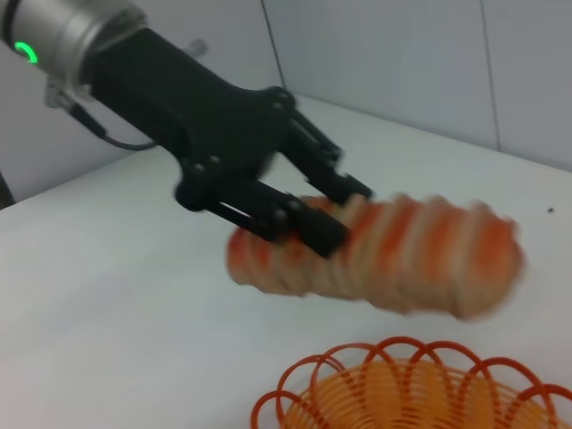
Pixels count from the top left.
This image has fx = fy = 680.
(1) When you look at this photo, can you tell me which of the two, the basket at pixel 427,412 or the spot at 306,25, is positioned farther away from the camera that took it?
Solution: The spot at 306,25, by depth.
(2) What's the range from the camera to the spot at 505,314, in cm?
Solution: Approximately 44.5 centimeters.
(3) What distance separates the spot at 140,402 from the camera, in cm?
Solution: Maybe 46.1 centimeters.
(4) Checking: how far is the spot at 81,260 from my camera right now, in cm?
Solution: Estimated at 67.8 centimeters.
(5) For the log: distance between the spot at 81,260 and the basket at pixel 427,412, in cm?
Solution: roughly 41.9 centimeters
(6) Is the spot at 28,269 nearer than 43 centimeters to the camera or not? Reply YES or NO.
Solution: NO
